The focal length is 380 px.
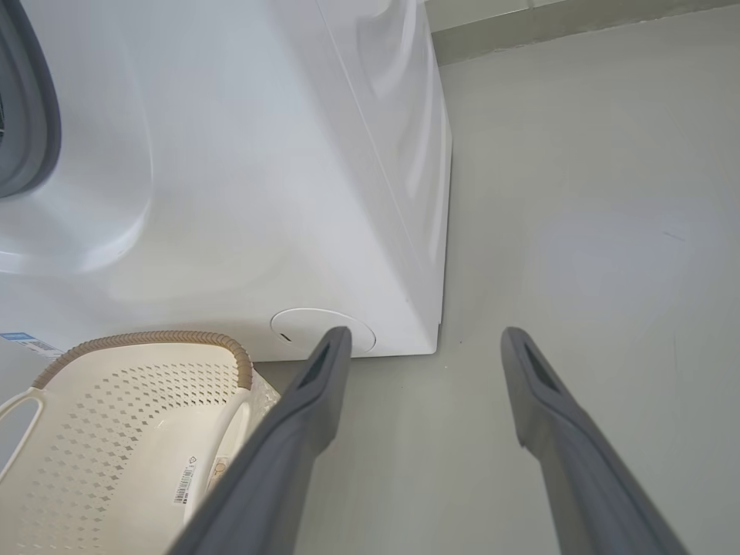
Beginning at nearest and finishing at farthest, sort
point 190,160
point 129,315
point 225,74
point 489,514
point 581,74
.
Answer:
point 225,74, point 190,160, point 489,514, point 129,315, point 581,74

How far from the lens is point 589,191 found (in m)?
0.483

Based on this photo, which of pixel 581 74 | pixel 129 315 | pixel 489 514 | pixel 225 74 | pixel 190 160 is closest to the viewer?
pixel 225 74

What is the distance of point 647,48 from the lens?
0.650 meters

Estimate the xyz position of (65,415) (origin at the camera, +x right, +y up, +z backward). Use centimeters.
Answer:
(-33.0, -15.1, -43.9)

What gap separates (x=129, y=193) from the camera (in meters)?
0.279

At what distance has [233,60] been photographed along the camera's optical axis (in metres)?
0.172

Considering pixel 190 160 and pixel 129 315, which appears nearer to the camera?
pixel 190 160

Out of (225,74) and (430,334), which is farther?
(430,334)

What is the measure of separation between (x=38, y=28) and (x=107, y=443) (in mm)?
442

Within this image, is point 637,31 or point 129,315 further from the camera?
point 637,31

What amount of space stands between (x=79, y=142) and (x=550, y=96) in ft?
2.264

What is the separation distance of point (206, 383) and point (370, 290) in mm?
245

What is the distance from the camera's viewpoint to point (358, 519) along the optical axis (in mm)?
341

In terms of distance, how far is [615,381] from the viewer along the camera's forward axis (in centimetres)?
33.0

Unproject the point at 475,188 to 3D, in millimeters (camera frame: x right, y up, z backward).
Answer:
(160, 135, -563)

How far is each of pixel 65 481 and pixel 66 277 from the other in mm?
233

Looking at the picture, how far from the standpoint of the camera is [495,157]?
0.591 m

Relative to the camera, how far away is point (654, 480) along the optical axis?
27.3 centimetres

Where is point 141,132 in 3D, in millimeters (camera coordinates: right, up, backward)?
(-125, 80, -220)

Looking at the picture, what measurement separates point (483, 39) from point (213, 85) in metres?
0.799

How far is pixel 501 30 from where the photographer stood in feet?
2.509

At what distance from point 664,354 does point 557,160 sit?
33.0 cm
